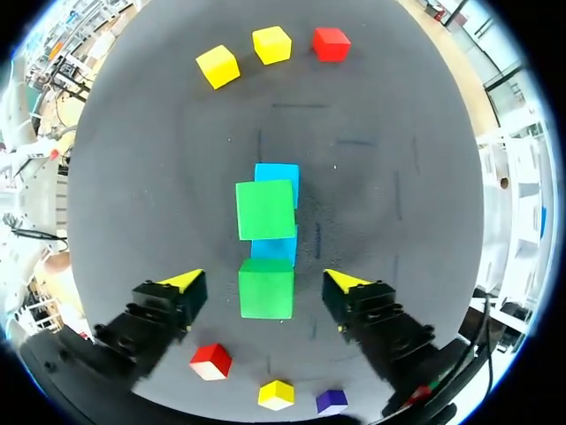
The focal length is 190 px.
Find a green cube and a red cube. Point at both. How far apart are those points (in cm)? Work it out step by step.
Green cube: pixel (263, 203), depth ≈ 9.3 cm
Red cube: pixel (331, 52), depth ≈ 13.8 cm
Gap across the image ≈ 17.2 cm
Depth gap = 13.8 - 9.3 = 4.5 cm
Total distance = sqrt(gap across the image^2 + depth gap^2) = sqrt(17.2^2 + 4.5^2) = 17.8 cm
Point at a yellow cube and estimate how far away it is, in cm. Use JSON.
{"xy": [217, 64], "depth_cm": 12.8}
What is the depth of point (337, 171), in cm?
15.0
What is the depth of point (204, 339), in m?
0.15
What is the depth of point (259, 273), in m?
0.09
